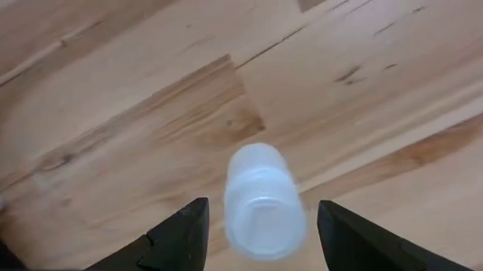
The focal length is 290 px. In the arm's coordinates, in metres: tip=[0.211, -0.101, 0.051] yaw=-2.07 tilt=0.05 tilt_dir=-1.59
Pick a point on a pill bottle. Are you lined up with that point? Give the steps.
Pill bottle: at (262, 205)
Going straight down, the gripper lands at: (267, 213)
Gap right in the picture ≈ -0.003 m
Gap up in the picture ≈ 0.003 m
Picture right, in the arm's axes = (cos(yaw), sin(yaw)) = (cos(-2.07), sin(-2.07)) = (-0.479, -0.878)
Picture up, in the arm's axes = (-sin(yaw), cos(yaw)) = (0.878, -0.479)
Move = gap right * picture right + gap up * picture up = -0.003 * (-0.479, -0.878) + 0.003 * (0.878, -0.479) = (0.004, 0.001) m
Target = tip + move = (0.211, -0.101) + (0.004, 0.001) = (0.215, -0.100) m
Distance to move = sqrt(0.004^2 + 0.001^2) = 0.004 m
Lined up (within 0.02 m)? 0.004 < 0.02, so yes
